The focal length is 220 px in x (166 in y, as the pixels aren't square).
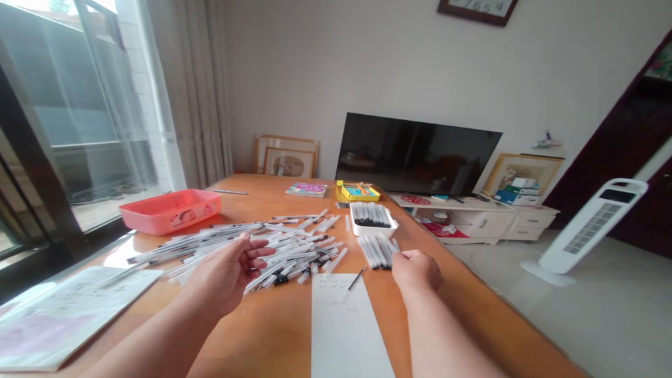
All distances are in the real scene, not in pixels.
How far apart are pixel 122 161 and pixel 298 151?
3.468 feet

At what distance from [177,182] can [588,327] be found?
132.72 inches

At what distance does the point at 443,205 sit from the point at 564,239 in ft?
3.138

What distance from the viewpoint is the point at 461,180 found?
2.793 metres

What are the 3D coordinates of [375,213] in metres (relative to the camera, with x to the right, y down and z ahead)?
(0.130, 0.106, 0.691)

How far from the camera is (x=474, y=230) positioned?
6.546ft

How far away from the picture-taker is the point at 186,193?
26.66 inches

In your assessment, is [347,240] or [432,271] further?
[347,240]

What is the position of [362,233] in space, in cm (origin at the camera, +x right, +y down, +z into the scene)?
(7.4, 16.9, 59.8)

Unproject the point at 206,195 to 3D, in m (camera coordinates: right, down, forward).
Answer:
(-0.417, 0.031, 0.699)

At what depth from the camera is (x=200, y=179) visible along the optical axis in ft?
3.946

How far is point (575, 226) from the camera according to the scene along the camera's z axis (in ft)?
5.288

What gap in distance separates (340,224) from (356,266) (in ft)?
0.738

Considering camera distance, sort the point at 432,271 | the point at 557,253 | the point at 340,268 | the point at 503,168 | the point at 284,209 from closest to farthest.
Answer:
the point at 432,271 → the point at 340,268 → the point at 284,209 → the point at 557,253 → the point at 503,168

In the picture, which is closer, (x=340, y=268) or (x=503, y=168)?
(x=340, y=268)

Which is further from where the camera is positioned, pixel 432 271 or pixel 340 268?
pixel 340 268

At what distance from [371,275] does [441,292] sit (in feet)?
0.447

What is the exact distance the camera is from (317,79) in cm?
162.5

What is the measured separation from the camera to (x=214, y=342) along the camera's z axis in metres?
0.281

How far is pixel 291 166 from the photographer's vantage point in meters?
1.797

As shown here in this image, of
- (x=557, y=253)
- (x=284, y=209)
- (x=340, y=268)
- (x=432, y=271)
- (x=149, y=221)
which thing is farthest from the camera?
(x=557, y=253)

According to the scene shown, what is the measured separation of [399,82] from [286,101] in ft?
2.835

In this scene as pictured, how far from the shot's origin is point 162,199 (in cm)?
62.1
